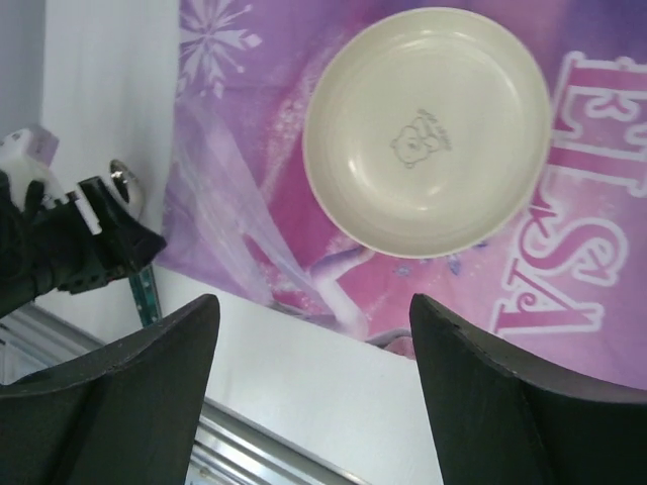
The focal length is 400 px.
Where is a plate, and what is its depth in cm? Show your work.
Pixel: (428, 130)
Edge pixels: (304, 132), (550, 132)
Apparent size = 550 - 304 = 246 px
True size ≈ 19.8 cm
Depth = focal length · true size / apparent size = 400 · 19.8 / 246 = 32.2 cm
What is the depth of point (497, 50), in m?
0.30
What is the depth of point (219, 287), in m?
0.46
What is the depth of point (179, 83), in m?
0.44
